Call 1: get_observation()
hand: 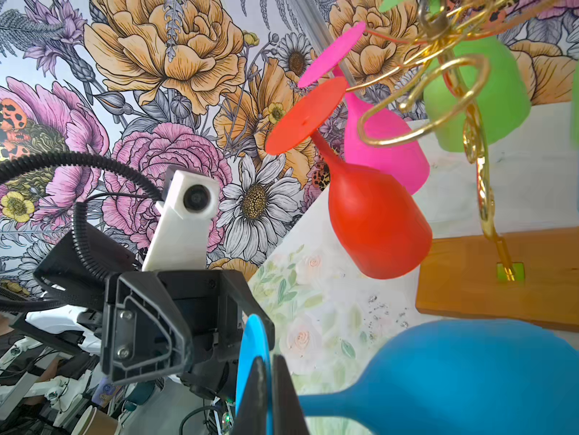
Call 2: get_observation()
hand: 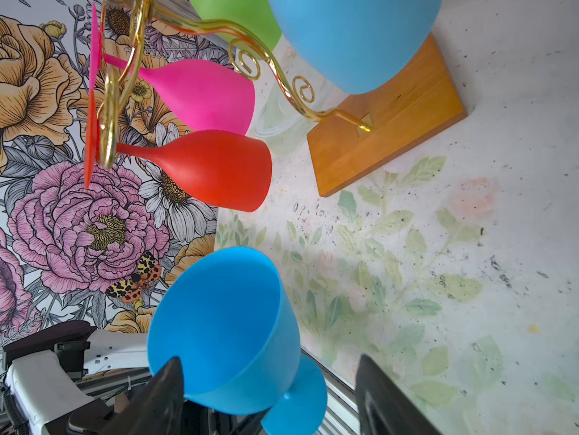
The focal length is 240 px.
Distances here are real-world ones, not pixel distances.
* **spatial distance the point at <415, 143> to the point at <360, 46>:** 20.8 cm
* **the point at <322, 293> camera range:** 43.7 cm
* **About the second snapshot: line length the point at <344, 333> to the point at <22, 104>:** 80.6 cm
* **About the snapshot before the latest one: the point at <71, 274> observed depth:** 18.9 cm
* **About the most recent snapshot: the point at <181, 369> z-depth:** 8.3 cm
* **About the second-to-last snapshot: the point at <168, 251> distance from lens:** 18.2 cm
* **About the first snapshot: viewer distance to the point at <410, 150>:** 29.1 cm
